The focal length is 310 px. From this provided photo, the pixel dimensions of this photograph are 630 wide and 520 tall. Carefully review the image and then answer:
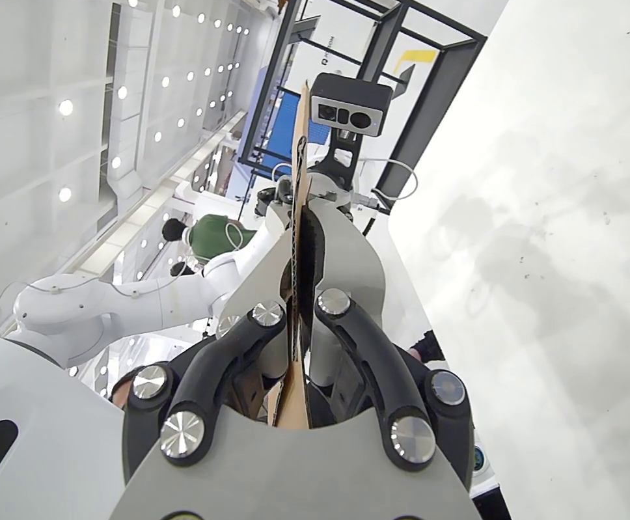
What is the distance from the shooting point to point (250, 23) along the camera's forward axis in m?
5.05

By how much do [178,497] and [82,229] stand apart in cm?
522.1

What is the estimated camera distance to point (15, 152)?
9.268 feet

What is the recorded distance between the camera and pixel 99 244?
4.38 meters

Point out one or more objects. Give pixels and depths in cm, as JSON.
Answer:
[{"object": "white ceiling", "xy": [9, 50], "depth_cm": 233.4}]

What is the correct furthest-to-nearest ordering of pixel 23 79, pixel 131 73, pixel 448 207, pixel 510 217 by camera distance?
pixel 131 73 > pixel 23 79 > pixel 448 207 > pixel 510 217

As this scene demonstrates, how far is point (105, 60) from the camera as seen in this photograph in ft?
11.17

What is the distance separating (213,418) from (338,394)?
38mm

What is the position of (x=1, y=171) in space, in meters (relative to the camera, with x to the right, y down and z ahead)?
(-3.044, -0.831, 2.754)

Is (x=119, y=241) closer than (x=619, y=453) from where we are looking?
No

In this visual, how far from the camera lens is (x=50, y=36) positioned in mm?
2635

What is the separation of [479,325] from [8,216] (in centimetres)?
431.3

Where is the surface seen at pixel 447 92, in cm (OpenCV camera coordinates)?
(46.4, -59.0, 103.9)

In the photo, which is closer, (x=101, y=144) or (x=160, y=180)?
(x=101, y=144)

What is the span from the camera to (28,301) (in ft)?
1.36

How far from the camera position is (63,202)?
12.055 feet

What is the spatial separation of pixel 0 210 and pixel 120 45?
7.911ft

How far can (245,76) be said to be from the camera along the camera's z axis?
5.43 m
